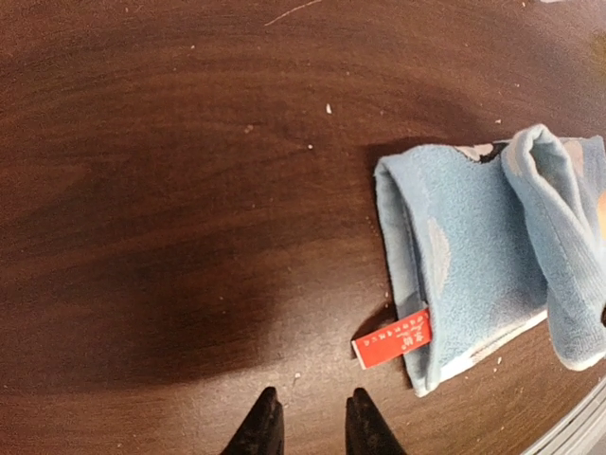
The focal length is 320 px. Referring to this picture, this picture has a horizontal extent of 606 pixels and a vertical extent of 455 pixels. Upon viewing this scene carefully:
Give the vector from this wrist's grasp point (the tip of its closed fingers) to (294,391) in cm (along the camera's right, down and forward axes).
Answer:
(-0.9, 2.1, 4.7)

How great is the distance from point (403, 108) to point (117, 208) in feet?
0.481

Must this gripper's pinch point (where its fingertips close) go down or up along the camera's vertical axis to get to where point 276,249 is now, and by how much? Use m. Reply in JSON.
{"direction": "up", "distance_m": 0.047}

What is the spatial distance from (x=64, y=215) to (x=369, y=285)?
144mm

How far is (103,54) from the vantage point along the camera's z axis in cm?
11.1

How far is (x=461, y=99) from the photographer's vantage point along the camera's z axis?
0.548 ft

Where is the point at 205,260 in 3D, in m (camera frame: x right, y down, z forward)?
(-0.044, 0.010, 0.128)

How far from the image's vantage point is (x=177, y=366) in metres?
0.125

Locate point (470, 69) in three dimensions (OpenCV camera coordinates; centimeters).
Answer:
(10.3, -10.9, 17.0)

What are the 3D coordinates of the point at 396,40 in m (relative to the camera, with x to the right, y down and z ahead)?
(0.049, -0.112, 0.154)

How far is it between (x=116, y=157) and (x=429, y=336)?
0.537ft

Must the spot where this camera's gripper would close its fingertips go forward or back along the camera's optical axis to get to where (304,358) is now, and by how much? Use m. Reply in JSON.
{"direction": "forward", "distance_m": 0.048}

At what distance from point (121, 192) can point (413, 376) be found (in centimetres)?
16.5

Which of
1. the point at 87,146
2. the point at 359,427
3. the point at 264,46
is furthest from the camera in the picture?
the point at 264,46

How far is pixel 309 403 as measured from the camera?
143mm

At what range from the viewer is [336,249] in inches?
5.70

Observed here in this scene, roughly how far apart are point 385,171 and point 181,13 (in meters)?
0.127

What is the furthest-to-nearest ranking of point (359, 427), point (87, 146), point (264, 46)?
point (264, 46)
point (87, 146)
point (359, 427)

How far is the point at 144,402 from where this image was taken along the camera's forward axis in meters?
0.120

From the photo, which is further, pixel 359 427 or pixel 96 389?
pixel 96 389

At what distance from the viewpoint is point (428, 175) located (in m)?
0.143

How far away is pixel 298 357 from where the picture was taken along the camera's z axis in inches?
5.54

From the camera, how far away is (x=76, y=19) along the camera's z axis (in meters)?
0.104

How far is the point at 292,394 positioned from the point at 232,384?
2.9 cm

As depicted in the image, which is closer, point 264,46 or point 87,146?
point 87,146

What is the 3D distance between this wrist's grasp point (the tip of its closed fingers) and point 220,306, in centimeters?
5.9
